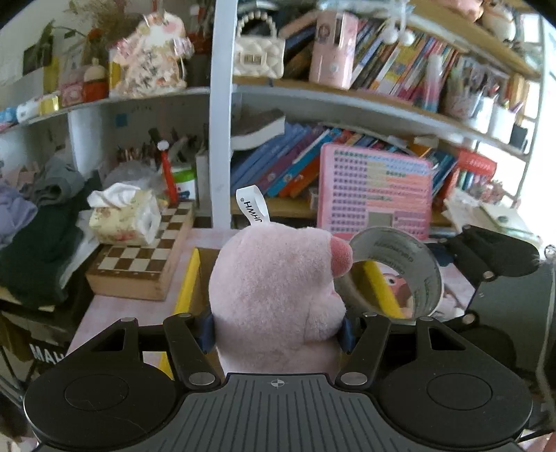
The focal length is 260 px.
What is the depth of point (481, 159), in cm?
63.6
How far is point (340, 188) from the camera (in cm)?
56.6
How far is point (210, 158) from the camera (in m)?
0.49
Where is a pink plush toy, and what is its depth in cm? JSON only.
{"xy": [278, 311], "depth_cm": 10.2}
